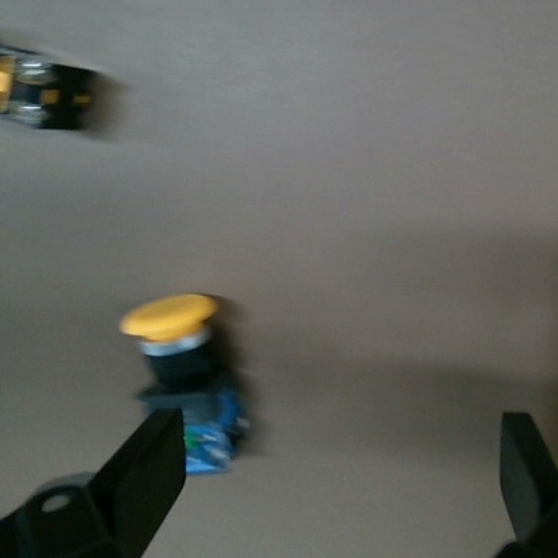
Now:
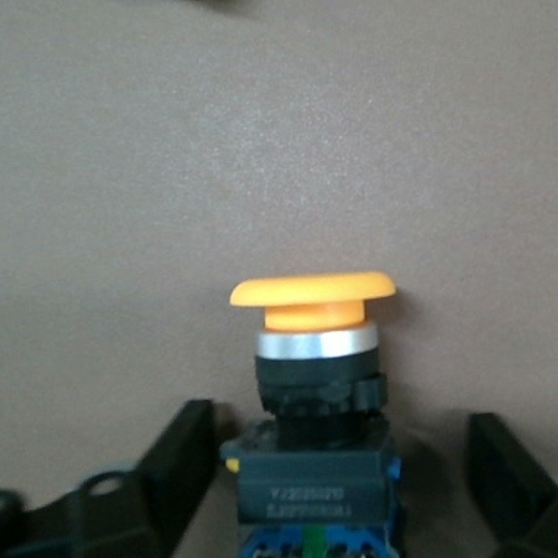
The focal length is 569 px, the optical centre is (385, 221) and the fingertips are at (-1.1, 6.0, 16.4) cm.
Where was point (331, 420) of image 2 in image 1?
[187, 379]
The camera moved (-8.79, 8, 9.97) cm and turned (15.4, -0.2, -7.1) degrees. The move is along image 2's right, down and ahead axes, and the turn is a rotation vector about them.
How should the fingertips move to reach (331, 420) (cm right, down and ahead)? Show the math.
Match in image 1: (187, 379)
Lens distortion: small
With the camera's turn undone = (187, 379) rotated by (-15.4, 0.2, 7.1) degrees = (136, 531)
Disparity in x = 136 - 331 = -195 px
Pixels from centre = 136 - 385 = -249 px
Depth = (focal length * move right - pixels from centre * move ahead) / disparity = (569 * (-8.79) - (-249) * 9.97) / (-195) = (-5001.51 - (-2482.53)) / (-195) = -2518.98 / (-195) = 12.9 cm
Right of the camera = (x - centre x) * depth / focal length = (331 - 385) * 12.9 / 569 = -1.2 cm
Down from the camera = (y - centre y) * depth / focal length = (420 - 221) * 12.9 / 569 = 4.5 cm
Offset = (right, down, depth) - fingertips = (-1.2, 4.5, 12.9) - (-1.1, 6.0, 16.4) = (-0.1, -1.5, -3.5) cm
Between the fingers? no
